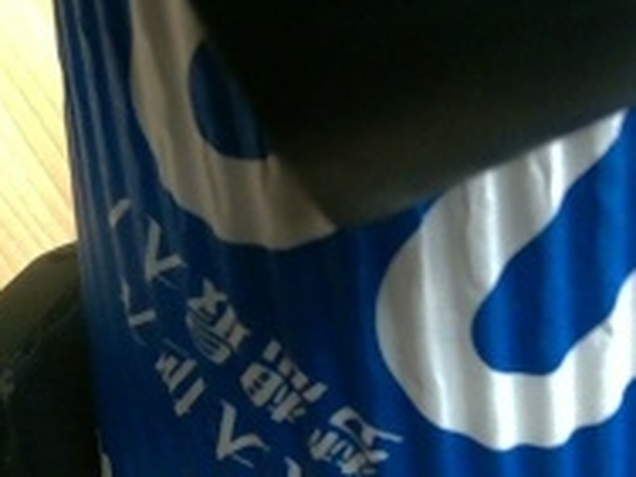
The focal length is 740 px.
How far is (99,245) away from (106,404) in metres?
0.02

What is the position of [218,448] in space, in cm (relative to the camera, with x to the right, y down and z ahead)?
(-0.8, 1.7, 6.0)

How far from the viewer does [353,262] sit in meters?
0.05

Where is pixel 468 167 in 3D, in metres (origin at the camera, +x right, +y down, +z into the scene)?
(0.010, -0.005, 0.049)

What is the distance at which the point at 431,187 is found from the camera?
4.9 centimetres

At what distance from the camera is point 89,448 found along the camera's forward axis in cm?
7.9

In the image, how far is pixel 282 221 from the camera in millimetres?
52

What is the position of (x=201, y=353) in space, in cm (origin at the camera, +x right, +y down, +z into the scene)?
(-0.9, 0.9, 5.8)

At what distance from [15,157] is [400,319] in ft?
0.60

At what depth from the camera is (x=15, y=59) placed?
23.6 centimetres

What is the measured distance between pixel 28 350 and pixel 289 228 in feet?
0.11

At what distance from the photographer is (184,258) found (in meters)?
0.06

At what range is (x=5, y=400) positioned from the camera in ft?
0.21

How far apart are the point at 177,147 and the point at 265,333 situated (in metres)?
0.01

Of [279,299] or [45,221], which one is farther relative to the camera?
[45,221]

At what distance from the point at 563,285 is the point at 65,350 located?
49 mm

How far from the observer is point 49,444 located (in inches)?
2.84

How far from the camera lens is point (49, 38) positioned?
0.26 meters

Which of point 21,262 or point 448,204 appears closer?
point 448,204

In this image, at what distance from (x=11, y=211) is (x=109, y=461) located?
0.14 meters
